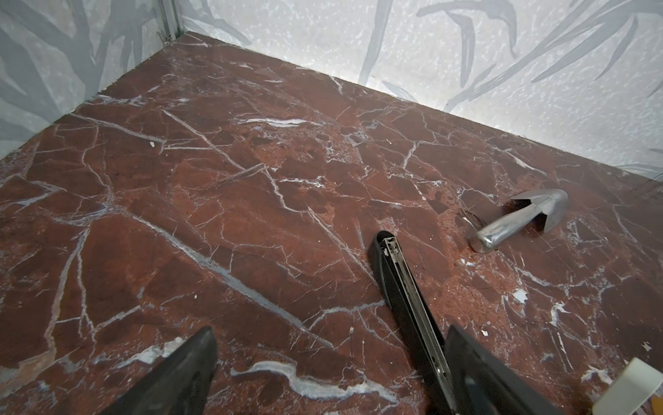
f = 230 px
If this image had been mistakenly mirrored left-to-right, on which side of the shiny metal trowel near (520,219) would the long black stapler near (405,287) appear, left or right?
right
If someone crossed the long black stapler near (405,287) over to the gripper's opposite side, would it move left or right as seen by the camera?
left
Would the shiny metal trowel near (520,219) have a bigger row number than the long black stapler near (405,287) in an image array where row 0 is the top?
no
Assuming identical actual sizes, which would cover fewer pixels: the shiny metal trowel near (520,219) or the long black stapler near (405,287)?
the shiny metal trowel
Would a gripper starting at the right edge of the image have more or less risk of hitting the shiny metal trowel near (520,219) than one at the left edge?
more
